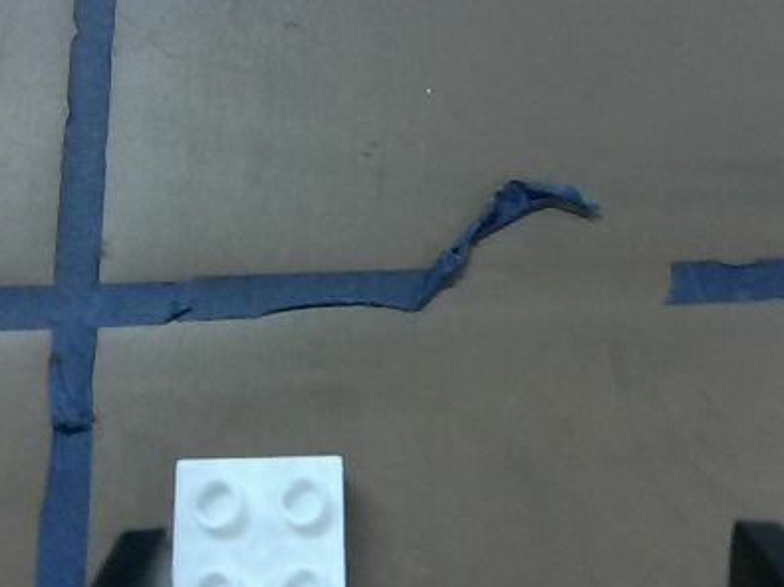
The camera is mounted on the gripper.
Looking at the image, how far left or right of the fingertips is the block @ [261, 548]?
For the block @ [261, 548]: 0.034 m left.
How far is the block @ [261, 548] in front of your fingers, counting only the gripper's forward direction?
Close to 0.015 m.
